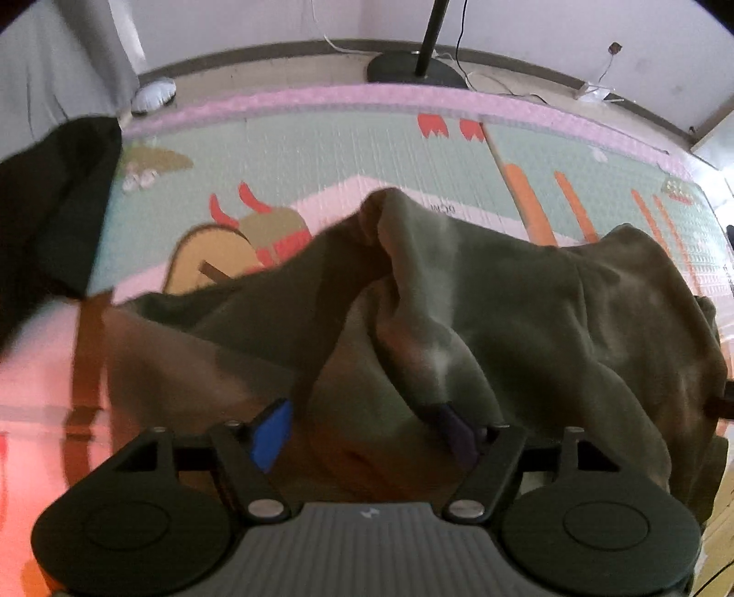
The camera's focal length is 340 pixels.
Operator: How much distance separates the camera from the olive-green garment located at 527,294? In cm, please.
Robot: approx. 19.0cm
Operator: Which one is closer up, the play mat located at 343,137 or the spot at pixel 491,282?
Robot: the spot at pixel 491,282
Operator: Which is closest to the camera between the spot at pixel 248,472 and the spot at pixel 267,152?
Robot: the spot at pixel 248,472
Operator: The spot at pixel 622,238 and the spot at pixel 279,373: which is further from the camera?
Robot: the spot at pixel 622,238
